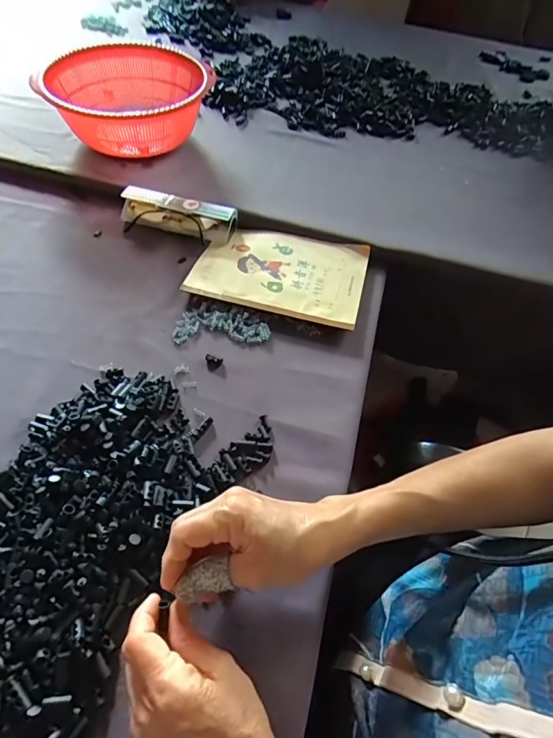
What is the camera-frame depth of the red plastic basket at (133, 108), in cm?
64.0
